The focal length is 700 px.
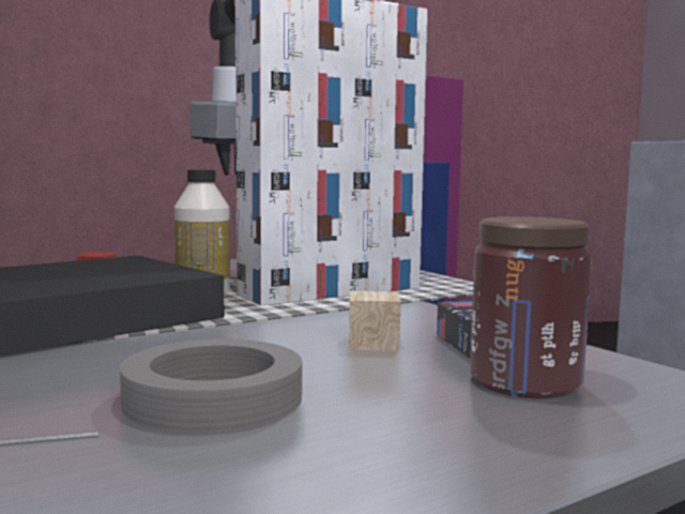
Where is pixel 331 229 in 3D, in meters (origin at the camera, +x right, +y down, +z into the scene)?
(-0.012, -0.029, 0.735)

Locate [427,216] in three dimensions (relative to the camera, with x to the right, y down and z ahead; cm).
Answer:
(31.3, -14.8, 258.7)

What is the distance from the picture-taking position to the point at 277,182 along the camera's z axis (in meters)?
0.695

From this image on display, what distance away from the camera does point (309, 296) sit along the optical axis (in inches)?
28.78

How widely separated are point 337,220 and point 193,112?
1.463ft

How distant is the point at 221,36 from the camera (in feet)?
3.529

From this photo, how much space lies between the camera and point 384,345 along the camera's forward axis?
55.2 centimetres

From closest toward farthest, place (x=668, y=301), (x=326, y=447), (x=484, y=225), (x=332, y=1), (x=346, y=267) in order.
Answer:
(x=326, y=447), (x=484, y=225), (x=332, y=1), (x=346, y=267), (x=668, y=301)

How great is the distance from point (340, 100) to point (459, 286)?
0.262 meters

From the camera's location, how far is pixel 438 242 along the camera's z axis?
2.632 meters

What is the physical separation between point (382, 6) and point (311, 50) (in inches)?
3.91

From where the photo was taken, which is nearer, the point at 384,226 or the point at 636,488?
the point at 636,488

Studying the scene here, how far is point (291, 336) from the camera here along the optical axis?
59.2cm

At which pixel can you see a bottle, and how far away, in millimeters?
(202, 226), 743 millimeters

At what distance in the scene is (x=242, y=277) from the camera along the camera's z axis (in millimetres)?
737

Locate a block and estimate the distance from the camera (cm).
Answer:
(374, 320), 54.9 cm

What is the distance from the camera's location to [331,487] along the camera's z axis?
1.052ft

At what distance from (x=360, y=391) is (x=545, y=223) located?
0.159 m

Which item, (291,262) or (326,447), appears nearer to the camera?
(326,447)

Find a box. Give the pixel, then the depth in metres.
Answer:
[328,147], 0.721 metres
